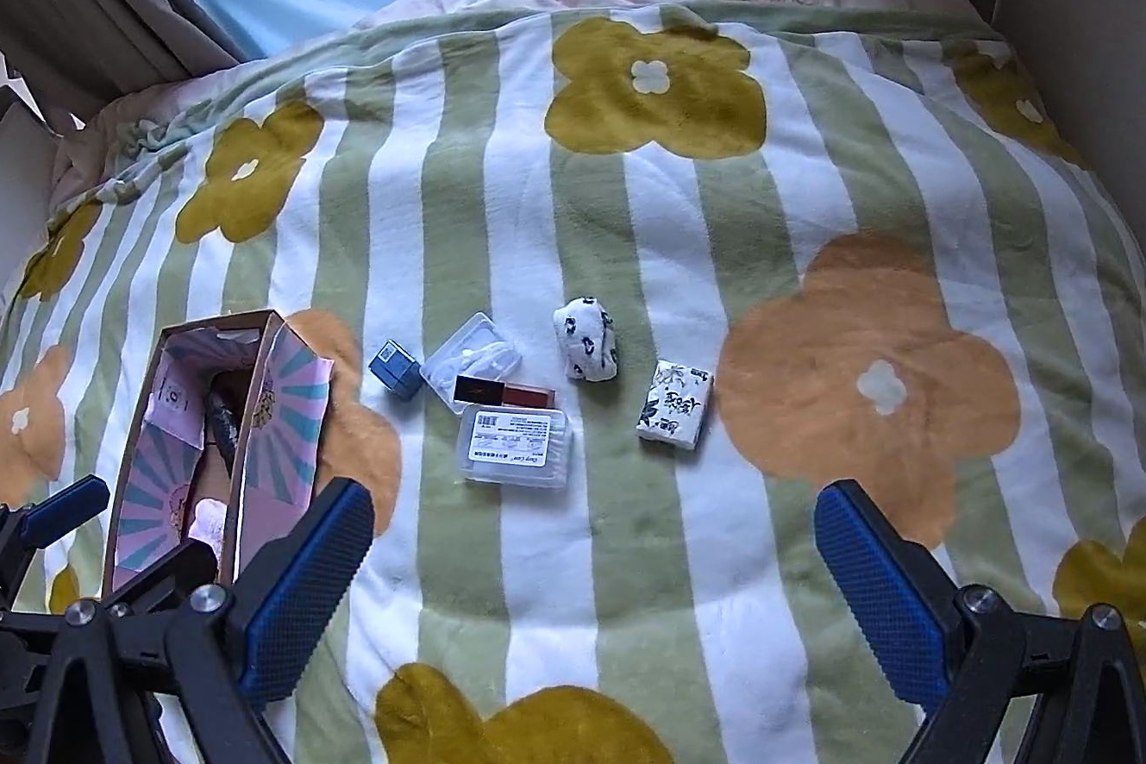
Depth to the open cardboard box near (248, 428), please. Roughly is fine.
Approx. 0.35 meters

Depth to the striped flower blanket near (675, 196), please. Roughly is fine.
Approx. 0.47 meters

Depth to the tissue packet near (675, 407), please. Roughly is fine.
Approx. 0.41 meters

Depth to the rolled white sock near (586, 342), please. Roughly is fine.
Approx. 0.42 meters

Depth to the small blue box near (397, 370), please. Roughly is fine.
Approx. 0.44 meters

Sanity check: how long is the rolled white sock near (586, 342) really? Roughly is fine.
Approx. 0.07 meters

